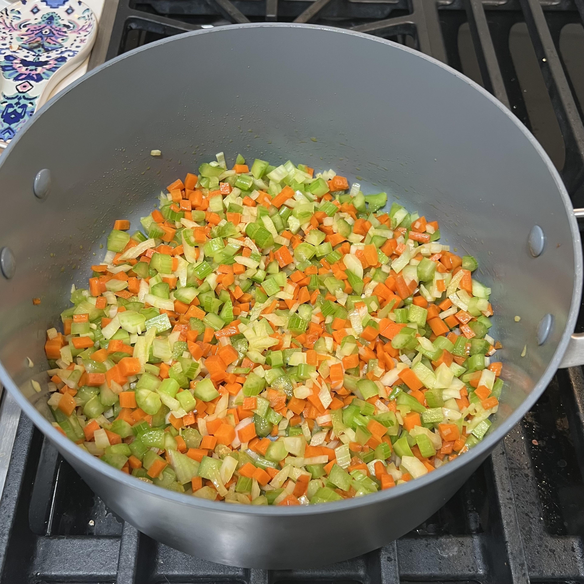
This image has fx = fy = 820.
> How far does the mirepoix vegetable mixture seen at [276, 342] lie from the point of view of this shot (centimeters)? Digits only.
44.2
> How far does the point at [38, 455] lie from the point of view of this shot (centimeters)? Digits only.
40.2
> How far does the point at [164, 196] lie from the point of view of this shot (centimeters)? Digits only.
50.4
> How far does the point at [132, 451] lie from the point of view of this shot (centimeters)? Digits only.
41.0
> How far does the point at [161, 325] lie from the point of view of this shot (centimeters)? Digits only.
45.0
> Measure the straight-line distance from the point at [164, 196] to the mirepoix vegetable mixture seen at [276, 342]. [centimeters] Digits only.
12.7
